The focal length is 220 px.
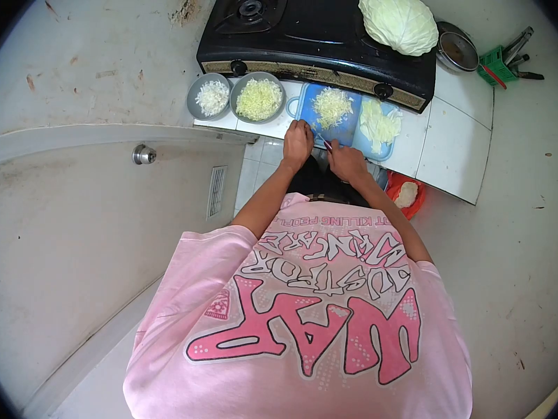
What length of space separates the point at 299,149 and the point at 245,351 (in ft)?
1.538

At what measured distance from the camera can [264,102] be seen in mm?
570

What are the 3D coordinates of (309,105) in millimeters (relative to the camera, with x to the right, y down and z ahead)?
(88, -311, 582)

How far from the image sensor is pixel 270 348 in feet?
0.557

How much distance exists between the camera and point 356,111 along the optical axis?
1.833ft

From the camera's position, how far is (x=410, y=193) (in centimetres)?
101.5

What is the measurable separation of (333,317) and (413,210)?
1015 millimetres

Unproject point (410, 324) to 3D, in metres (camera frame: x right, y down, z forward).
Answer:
(0.162, 0.140, 0.200)

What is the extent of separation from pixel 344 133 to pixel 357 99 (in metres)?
0.117

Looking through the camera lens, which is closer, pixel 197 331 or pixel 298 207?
pixel 197 331

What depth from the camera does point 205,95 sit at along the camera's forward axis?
23.52 inches

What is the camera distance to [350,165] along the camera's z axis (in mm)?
499

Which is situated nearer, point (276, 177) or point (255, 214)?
point (255, 214)

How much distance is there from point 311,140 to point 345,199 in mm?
194

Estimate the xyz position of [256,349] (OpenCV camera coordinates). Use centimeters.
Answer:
(-2.1, 12.9, 16.8)

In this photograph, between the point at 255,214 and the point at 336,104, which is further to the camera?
the point at 336,104

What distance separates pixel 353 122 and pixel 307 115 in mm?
137

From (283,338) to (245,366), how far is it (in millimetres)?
48

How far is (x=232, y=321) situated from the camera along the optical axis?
198 millimetres

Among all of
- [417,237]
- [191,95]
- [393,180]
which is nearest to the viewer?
[417,237]

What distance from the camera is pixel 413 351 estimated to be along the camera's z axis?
6.61 inches

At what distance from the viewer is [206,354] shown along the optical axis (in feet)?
0.522

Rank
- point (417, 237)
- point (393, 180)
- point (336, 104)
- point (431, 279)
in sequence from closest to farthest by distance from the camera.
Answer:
point (431, 279) → point (417, 237) → point (336, 104) → point (393, 180)
